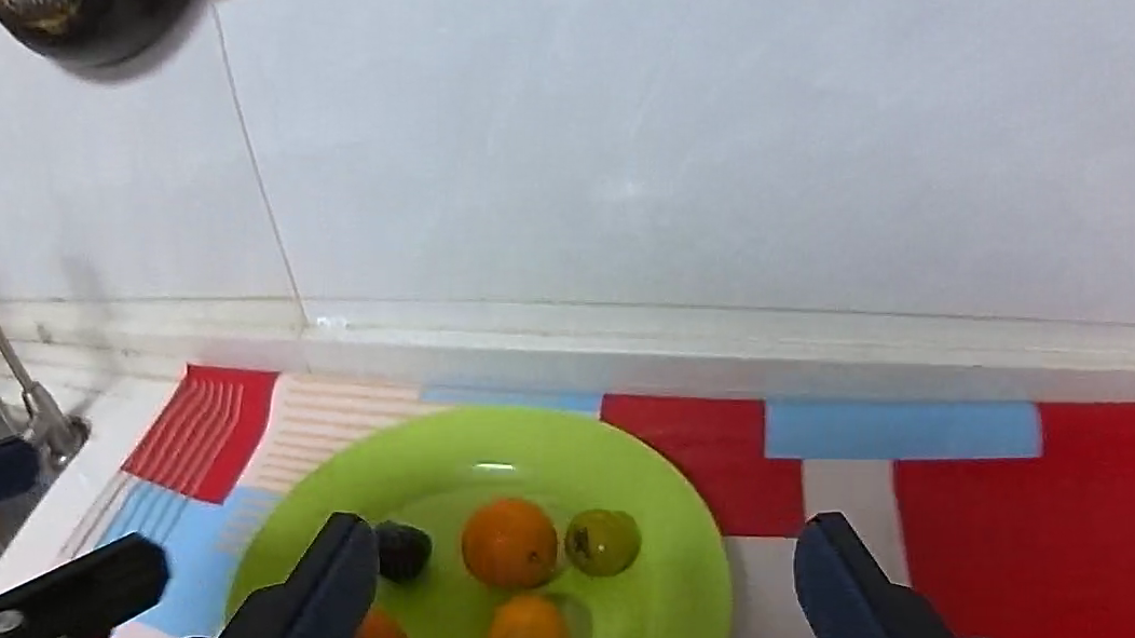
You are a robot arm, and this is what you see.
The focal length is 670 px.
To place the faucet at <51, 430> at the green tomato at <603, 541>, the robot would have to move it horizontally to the right in the image.
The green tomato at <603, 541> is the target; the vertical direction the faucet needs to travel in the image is down.
